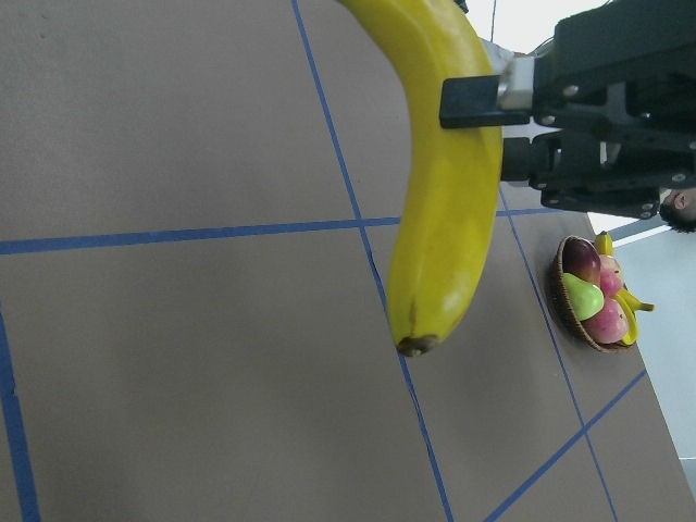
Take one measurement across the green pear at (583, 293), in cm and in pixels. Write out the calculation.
Physical span ~ 5.4 cm
Edge pixels: (569, 298), (598, 288)
Span in the image = sqrt((598 - 569)**2 + (298 - 288)**2) = 31 px
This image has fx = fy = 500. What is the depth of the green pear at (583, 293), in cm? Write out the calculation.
Distance from the camera = focal length * physical span / span in the image = 500 * 5.4 / 31 = 87.1 cm
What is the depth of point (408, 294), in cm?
27.1
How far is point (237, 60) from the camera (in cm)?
57.2
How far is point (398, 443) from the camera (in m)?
0.56
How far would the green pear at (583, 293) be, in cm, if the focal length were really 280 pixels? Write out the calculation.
Distance from the camera = focal length * physical span / span in the image = 280 * 5.4 / 31 = 48.8 cm
